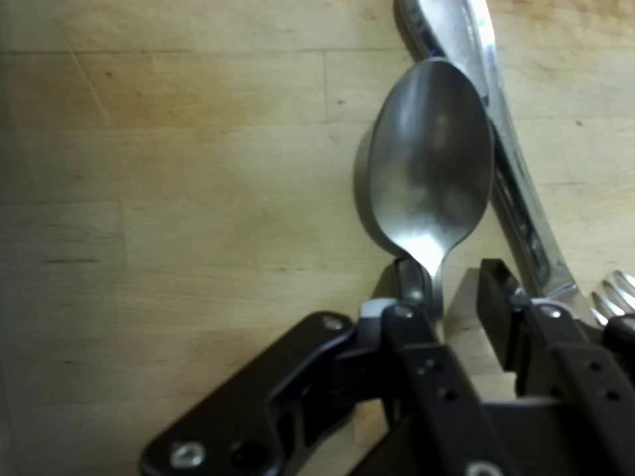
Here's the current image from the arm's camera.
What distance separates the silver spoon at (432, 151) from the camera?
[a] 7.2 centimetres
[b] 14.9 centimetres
b
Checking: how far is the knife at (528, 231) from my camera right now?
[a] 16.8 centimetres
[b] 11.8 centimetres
a
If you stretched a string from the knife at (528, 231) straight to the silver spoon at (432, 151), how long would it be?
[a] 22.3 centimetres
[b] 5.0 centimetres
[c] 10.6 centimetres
b
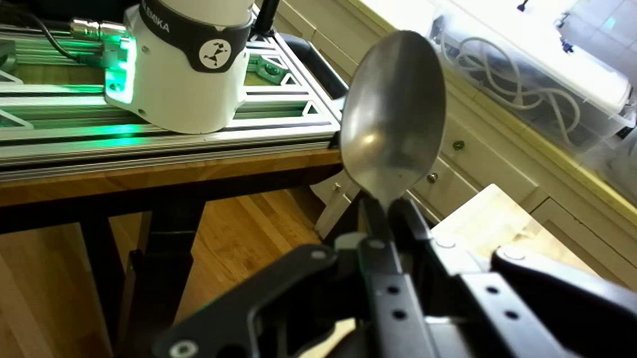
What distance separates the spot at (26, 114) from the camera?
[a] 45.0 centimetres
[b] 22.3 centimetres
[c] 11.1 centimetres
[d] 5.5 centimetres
a
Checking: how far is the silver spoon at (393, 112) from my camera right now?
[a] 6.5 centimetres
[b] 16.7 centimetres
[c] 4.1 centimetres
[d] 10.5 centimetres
b
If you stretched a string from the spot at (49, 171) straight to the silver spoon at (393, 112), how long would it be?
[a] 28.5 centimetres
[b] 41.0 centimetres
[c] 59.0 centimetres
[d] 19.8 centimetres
b
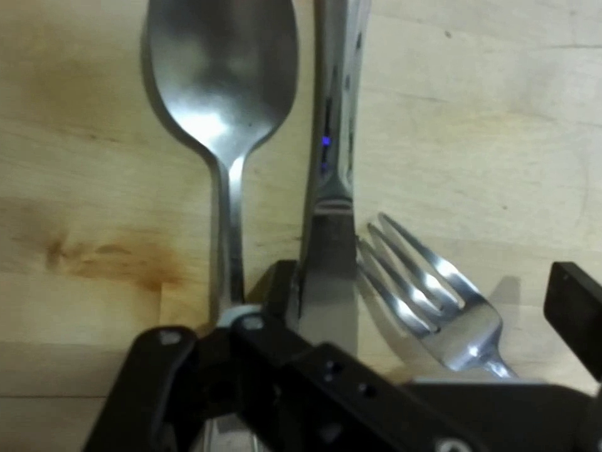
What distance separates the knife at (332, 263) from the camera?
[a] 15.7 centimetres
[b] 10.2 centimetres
a
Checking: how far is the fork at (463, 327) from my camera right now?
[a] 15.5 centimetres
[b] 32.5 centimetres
a
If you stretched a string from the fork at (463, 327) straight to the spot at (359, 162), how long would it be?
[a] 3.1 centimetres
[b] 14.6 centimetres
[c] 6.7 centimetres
c
